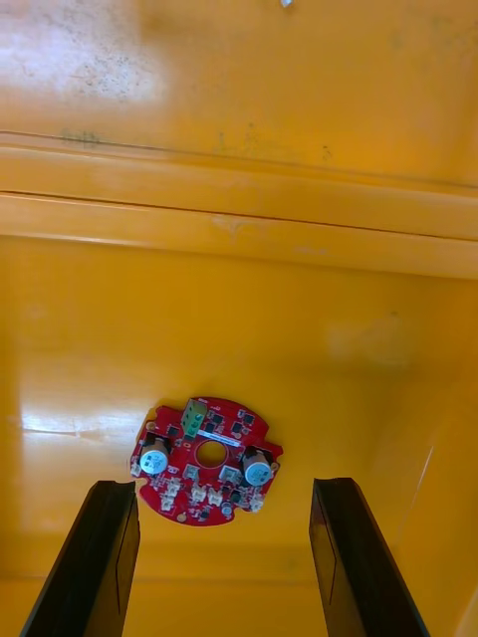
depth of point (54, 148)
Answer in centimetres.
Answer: 18.6 centimetres
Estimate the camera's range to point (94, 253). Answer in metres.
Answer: 0.206 metres
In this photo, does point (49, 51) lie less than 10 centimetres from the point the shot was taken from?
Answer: no
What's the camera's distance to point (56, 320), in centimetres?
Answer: 21.9 centimetres
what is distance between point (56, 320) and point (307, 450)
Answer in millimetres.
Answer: 178 millimetres
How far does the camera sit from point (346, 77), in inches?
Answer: 7.2 inches
